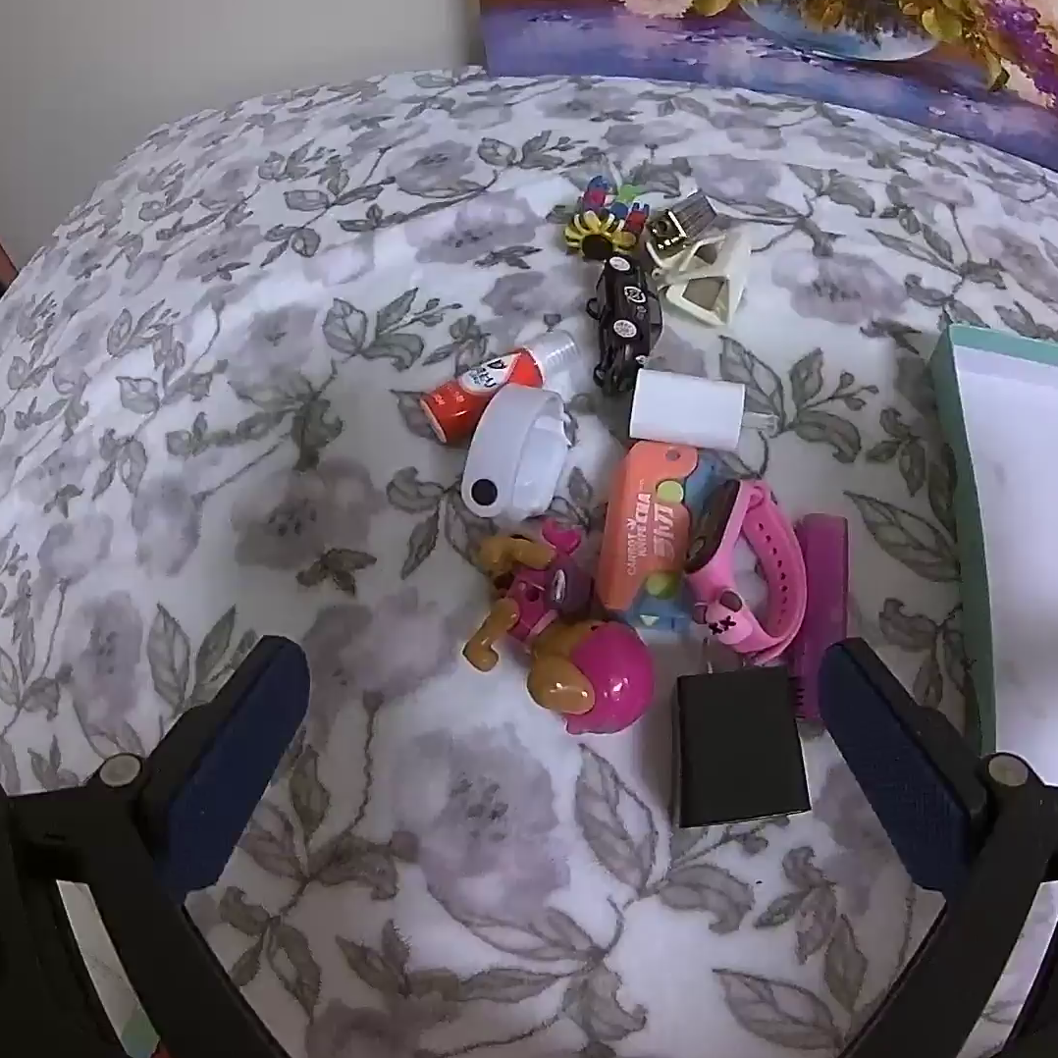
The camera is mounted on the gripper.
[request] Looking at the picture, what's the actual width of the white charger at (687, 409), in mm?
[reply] 25mm
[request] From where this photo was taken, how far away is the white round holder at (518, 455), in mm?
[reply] 208mm
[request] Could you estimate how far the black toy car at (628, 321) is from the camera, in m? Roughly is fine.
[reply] 0.25m
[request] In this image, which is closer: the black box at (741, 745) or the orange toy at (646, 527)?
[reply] the black box
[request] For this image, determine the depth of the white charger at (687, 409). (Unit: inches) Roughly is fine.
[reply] 9in
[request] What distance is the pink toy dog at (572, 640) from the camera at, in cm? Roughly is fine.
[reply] 18cm
